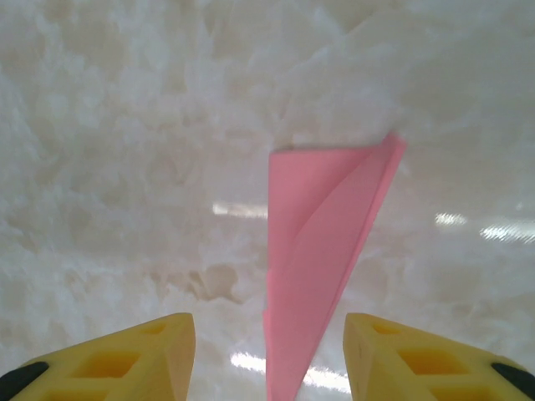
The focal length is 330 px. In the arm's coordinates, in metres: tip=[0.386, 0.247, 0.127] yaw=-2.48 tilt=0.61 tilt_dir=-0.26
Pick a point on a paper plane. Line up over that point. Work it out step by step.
Paper plane: at (322, 242)
Spot straight below the gripper: (341, 266)
Gap right in the picture ~ -0.012 m
Gap up in the picture ~ 0.014 m
Picture right, in the arm's axes = (cos(yaw), sin(yaw)) = (cos(-2.48), sin(-2.48)) = (-0.789, -0.614)
Picture up, in the arm's axes = (-sin(yaw), cos(yaw)) = (0.614, -0.789)
Move = gap right * picture right + gap up * picture up = -0.012 * (-0.789, -0.614) + 0.014 * (0.614, -0.789) = (0.018, -0.004) m
Goal = tip + move = (0.386, 0.247) + (0.018, -0.004) = (0.404, 0.243) m
Length of the move = sqrt(0.018**2 + (-0.004)**2) = 0.018 m
Lined up to begin with (within 0.02 m)? 0.018 < 0.02, so yes
